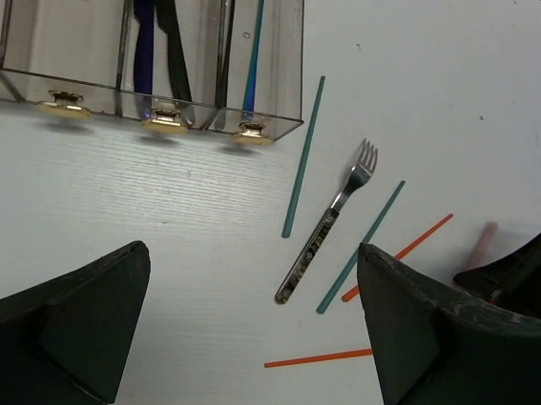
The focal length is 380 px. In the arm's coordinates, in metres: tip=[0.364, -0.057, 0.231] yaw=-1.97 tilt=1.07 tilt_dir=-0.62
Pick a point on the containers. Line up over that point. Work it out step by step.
Containers: pixel (81, 44)
Spot straight below the gripper: (172, 258)
Gap right in the picture ≈ -0.091 m
Gap up in the picture ≈ 0.194 m
Picture right, in the arm's axes = (cos(yaw), sin(yaw)) = (cos(-1.97), sin(-1.97)) = (-0.389, -0.921)
Picture up, in the arm's axes = (-sin(yaw), cos(yaw)) = (0.921, -0.389)
Move = gap right × picture right + gap up × picture up = -0.091 × (-0.389, -0.921) + 0.194 × (0.921, -0.389) = (0.214, 0.008) m
Goal = tip + move = (0.364, -0.057) + (0.214, 0.008) = (0.578, -0.049) m
Distance to move = √(0.214² + 0.008²) = 0.214 m
Already lined up (within 0.02 m)? 0.214 ≥ 0.02, so no
